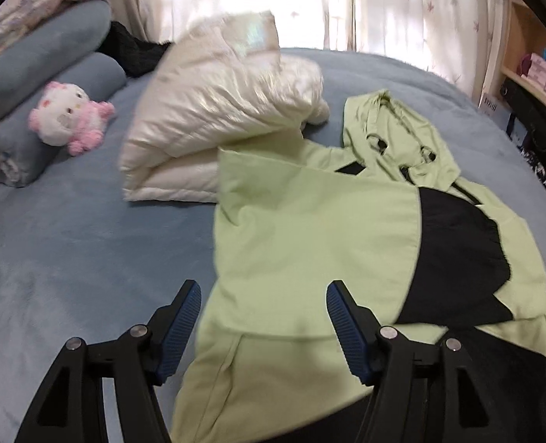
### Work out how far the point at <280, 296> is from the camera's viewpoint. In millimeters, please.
about 205 mm

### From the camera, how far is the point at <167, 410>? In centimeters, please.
about 14.0 cm

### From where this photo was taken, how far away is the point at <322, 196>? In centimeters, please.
about 28.7 cm

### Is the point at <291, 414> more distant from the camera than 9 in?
no

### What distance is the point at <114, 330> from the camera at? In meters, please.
about 0.184 m

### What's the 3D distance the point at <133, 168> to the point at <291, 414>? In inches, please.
about 12.1 in

